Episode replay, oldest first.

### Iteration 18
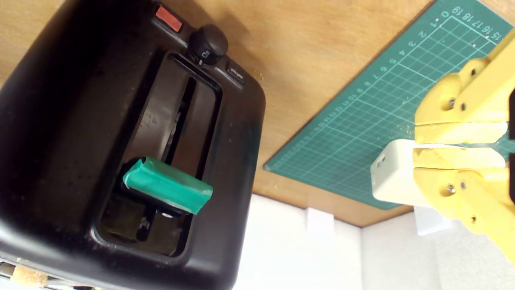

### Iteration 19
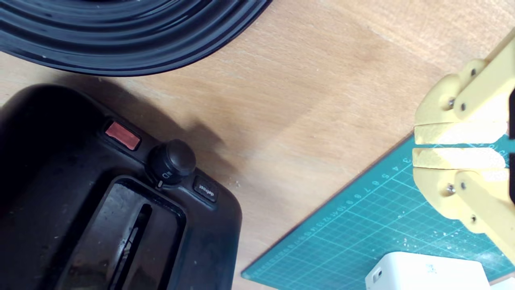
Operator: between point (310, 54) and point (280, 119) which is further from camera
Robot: Point (280, 119).
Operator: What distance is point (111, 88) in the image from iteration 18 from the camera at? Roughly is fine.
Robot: 25 centimetres.
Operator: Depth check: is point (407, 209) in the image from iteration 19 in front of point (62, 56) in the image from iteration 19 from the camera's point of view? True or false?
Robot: False.
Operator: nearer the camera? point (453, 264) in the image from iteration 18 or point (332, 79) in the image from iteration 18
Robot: Point (332, 79) in the image from iteration 18.
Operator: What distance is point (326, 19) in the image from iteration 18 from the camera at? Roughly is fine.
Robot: 34 centimetres.
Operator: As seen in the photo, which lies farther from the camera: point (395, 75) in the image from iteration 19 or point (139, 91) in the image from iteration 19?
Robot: Point (139, 91) in the image from iteration 19.
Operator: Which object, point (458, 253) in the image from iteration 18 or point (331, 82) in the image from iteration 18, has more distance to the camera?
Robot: Point (458, 253) in the image from iteration 18.
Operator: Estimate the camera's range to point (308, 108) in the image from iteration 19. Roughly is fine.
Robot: 28 centimetres.
